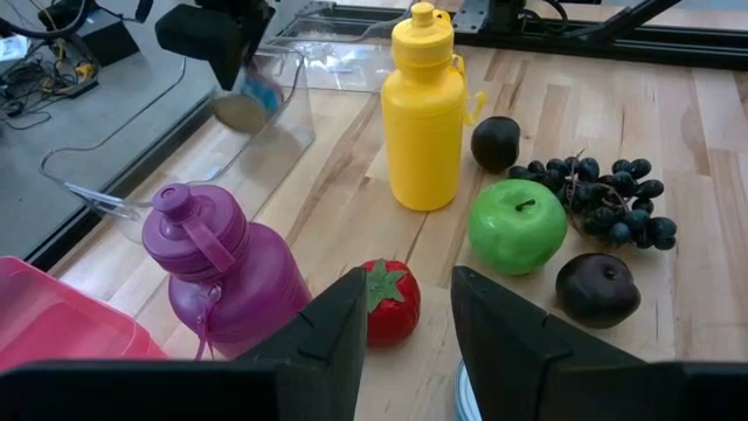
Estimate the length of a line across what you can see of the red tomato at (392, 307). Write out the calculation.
Physical size ≈ 6.4 cm
Endpoints: (389, 260), (395, 345)
Apparent size = sqrt((395 - 389)^2 + (345 - 260)^2) = 85 px
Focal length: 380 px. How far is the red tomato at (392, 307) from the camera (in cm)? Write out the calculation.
Depth = focal length * physical size / apparent size = 380 * 6.4 / 85 = 28.6 cm
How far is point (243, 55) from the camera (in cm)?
40.6
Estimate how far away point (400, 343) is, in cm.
31.4
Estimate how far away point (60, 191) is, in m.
1.876
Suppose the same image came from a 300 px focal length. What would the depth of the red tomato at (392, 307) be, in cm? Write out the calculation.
Depth = focal length * physical size / apparent size = 300 * 6.4 / 85 = 22.6 cm
